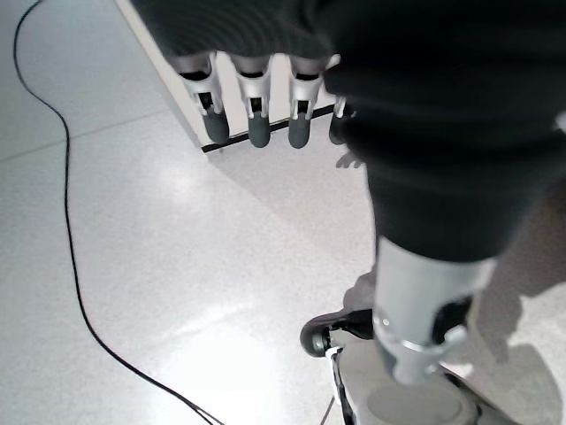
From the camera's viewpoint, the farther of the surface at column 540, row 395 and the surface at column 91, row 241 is the surface at column 91, row 241.
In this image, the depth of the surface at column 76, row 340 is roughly 54.7 cm.
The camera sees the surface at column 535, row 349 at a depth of 47.9 cm.
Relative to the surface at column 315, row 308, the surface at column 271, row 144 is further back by 11.2 cm.
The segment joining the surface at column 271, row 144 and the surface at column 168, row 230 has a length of 30.4 cm.
